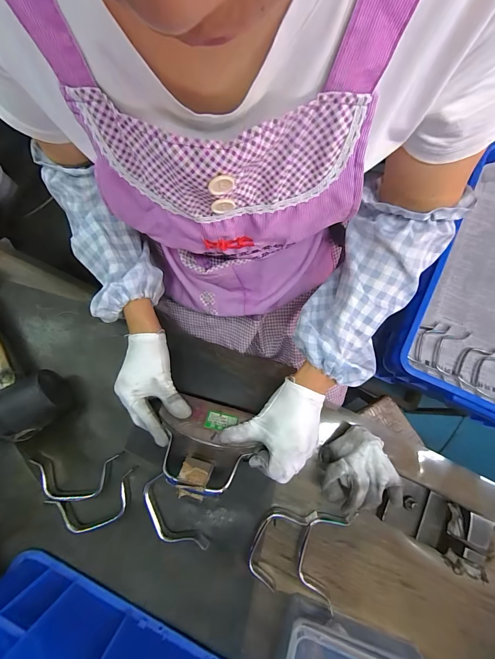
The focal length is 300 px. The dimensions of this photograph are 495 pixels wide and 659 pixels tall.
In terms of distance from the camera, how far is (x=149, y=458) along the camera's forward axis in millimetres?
423

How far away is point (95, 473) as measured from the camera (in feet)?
1.404

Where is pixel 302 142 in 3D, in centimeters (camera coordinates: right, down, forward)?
(4.1, -13.9, 22.0)

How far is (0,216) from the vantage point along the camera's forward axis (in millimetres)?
1312

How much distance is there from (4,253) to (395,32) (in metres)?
0.590

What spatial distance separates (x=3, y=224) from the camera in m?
1.316

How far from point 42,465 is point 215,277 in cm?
36.0

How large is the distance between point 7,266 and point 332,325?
52.8 cm

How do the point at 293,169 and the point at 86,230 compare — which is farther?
the point at 86,230

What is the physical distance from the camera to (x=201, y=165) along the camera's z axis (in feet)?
0.666

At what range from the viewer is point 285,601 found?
386 mm

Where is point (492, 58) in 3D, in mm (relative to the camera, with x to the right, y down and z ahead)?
(149, -166, 180)

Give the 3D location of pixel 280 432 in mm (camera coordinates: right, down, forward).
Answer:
(38, 117, 335)

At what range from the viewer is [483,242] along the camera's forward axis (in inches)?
26.96

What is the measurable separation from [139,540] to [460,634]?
42.8cm

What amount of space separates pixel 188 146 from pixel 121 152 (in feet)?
0.228

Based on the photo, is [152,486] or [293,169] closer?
[293,169]

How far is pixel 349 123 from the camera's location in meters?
0.204

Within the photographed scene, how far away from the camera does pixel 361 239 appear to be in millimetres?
349

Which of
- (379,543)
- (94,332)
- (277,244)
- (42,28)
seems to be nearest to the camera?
(42,28)

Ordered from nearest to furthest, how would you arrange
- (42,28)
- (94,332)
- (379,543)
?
1. (42,28)
2. (379,543)
3. (94,332)

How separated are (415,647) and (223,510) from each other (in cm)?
28.8

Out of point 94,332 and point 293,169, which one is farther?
point 94,332
